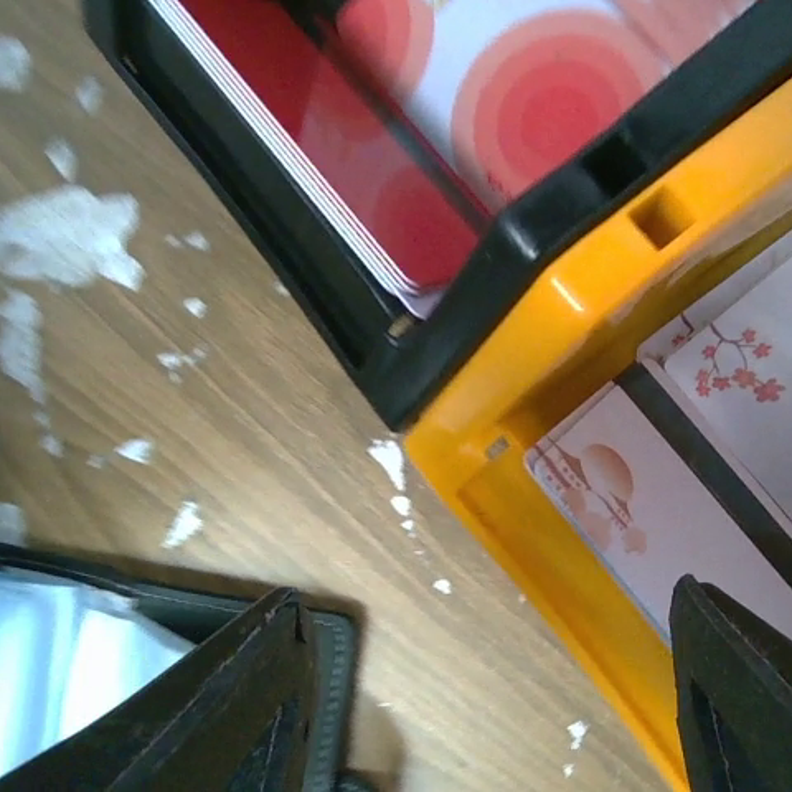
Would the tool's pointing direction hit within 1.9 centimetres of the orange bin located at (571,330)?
Nope.
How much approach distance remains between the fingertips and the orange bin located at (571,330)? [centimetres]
1.0 centimetres.
